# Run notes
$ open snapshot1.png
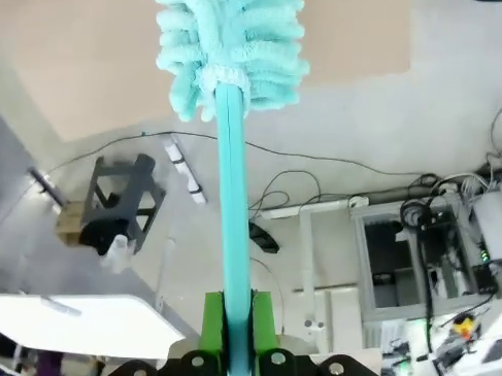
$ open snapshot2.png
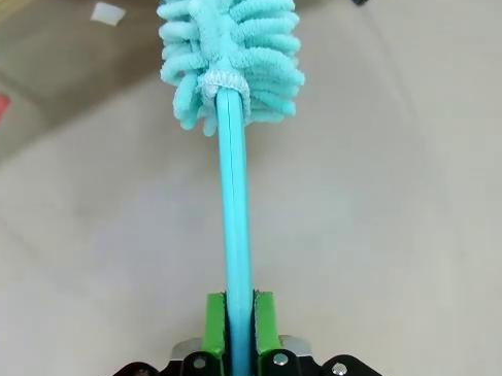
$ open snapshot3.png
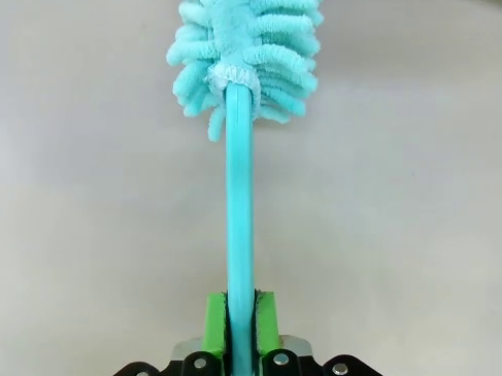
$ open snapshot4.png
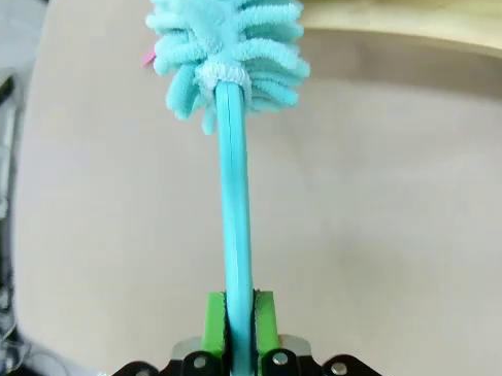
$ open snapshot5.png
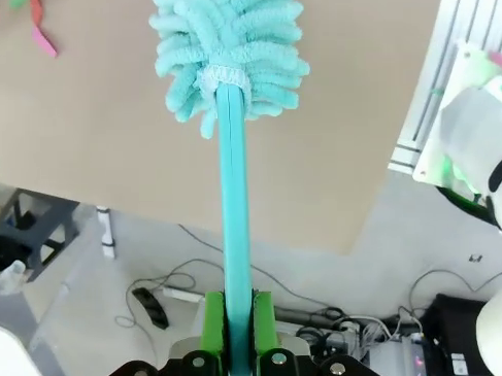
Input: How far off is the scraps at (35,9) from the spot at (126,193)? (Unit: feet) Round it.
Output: 1 ft
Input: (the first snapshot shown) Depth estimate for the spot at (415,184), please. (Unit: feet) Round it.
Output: 6 ft
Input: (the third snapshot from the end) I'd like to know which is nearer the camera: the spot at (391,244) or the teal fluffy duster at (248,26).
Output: the teal fluffy duster at (248,26)
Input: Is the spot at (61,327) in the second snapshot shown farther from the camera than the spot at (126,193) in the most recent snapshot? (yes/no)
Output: no
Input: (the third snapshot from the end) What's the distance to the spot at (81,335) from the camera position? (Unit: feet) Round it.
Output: 1 ft
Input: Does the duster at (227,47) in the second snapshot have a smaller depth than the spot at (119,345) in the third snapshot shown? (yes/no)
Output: yes
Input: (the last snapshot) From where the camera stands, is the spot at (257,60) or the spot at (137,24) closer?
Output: the spot at (257,60)
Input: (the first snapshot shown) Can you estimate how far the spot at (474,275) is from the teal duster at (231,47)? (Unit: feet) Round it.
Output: 6 ft
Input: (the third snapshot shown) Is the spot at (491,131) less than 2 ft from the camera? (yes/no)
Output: yes
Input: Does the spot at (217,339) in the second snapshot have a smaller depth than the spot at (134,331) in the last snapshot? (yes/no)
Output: yes
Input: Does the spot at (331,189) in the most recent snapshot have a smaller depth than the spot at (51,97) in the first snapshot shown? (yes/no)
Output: yes
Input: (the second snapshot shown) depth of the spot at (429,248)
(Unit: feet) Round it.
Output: 1 ft
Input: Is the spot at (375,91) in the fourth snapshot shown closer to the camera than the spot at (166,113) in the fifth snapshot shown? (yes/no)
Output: yes
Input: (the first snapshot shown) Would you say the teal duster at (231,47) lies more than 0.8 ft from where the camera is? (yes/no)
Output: no
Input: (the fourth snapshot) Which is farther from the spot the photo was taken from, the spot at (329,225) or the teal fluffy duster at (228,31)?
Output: the spot at (329,225)
